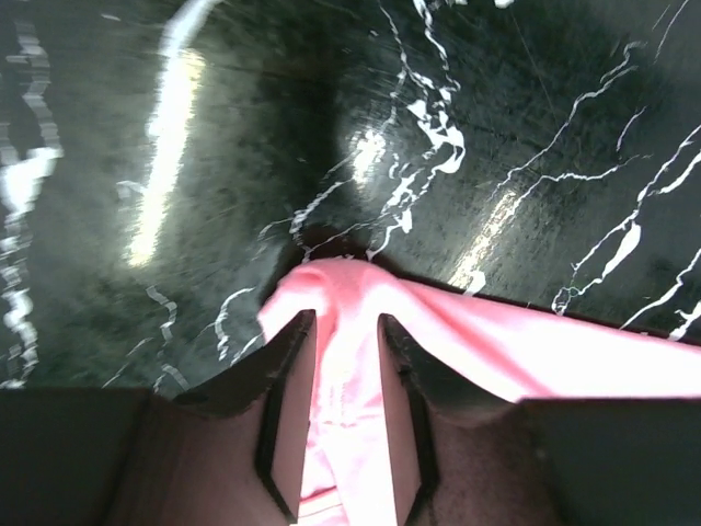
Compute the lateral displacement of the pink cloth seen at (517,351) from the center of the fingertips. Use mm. 81 millimetres right
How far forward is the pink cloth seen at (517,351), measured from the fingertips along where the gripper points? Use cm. 1.9 centimetres
